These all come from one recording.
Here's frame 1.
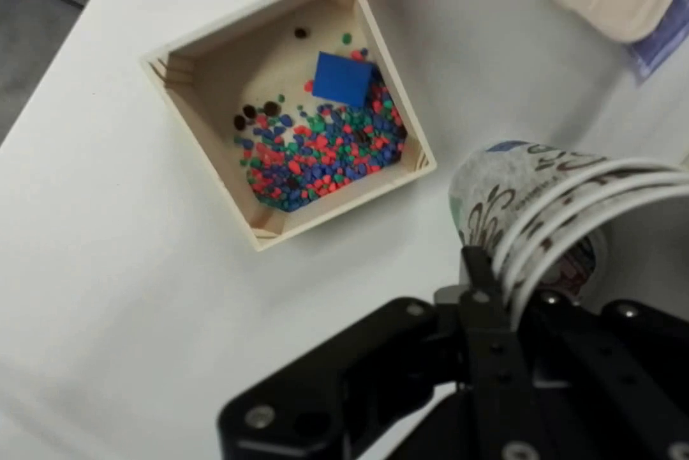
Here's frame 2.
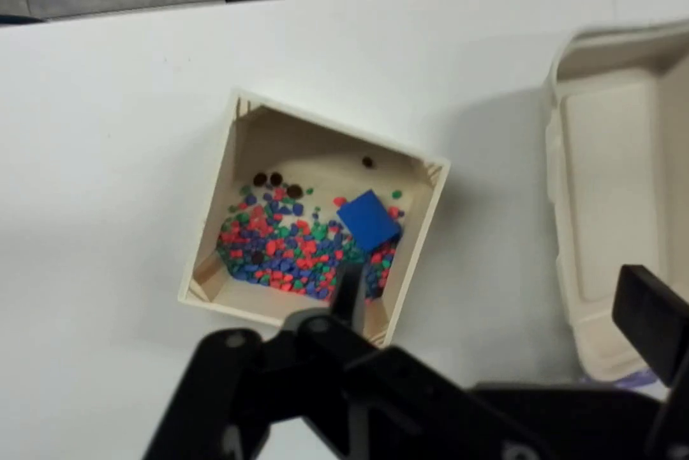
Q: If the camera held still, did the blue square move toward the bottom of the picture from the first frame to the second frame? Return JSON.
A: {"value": "yes"}
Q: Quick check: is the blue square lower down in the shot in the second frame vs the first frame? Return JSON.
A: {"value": "yes"}
